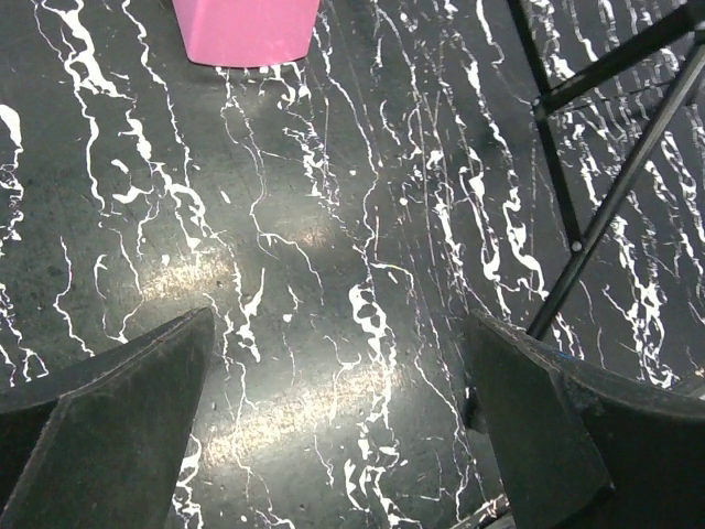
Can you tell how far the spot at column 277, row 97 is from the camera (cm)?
Approximately 33.0 cm.
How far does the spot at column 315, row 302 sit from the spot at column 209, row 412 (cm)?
Roughly 10.3 cm in a straight line.
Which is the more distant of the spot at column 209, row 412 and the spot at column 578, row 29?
It would be the spot at column 578, row 29.
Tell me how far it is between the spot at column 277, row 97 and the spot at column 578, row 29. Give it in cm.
Straight line: 37.3 cm.
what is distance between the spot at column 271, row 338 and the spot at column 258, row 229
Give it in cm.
Straight line: 7.8 cm.
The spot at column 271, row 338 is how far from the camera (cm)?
Close to 30.2 cm.
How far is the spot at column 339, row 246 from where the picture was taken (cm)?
It's about 33.2 cm away.
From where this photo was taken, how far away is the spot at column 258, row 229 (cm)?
I'd say 31.0 cm.
